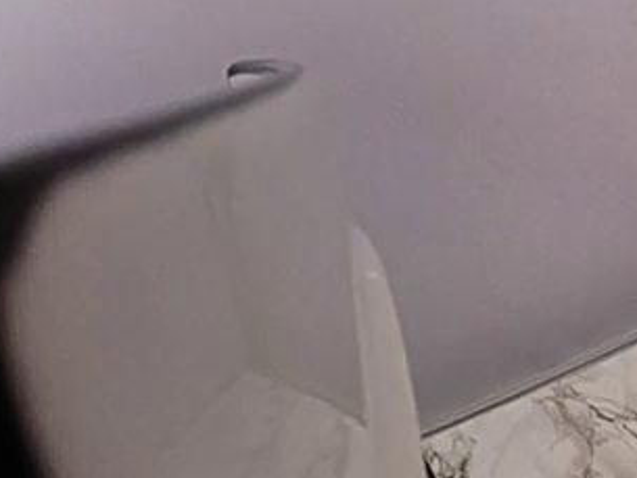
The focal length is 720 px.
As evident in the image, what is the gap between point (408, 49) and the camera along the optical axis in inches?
22.82

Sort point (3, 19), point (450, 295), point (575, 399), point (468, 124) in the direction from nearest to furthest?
point (3, 19), point (575, 399), point (468, 124), point (450, 295)

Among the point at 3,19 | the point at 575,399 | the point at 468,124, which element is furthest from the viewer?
the point at 468,124

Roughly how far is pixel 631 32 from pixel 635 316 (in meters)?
0.288

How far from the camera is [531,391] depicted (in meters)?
0.610

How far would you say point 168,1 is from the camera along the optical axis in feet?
1.761

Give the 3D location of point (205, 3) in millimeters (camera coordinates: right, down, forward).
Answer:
(-89, -185, 543)

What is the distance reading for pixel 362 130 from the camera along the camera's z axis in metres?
0.596

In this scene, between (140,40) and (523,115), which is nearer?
(140,40)

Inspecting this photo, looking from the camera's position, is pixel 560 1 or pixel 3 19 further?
pixel 560 1

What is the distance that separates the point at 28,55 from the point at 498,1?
0.386m

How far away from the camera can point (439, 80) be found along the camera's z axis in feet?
1.940

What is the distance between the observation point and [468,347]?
67.3 cm

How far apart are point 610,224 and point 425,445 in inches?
11.01

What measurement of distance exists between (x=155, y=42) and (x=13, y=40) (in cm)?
11.5

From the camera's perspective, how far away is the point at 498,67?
1.952 feet

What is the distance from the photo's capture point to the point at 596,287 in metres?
0.672

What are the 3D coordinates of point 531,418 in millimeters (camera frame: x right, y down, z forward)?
(174, 146, 560)

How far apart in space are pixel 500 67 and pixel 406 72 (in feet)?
0.274

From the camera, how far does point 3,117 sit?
54.3 centimetres

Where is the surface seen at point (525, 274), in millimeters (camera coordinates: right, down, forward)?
(194, 32, 658)

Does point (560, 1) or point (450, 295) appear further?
point (450, 295)

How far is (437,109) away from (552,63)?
113 mm
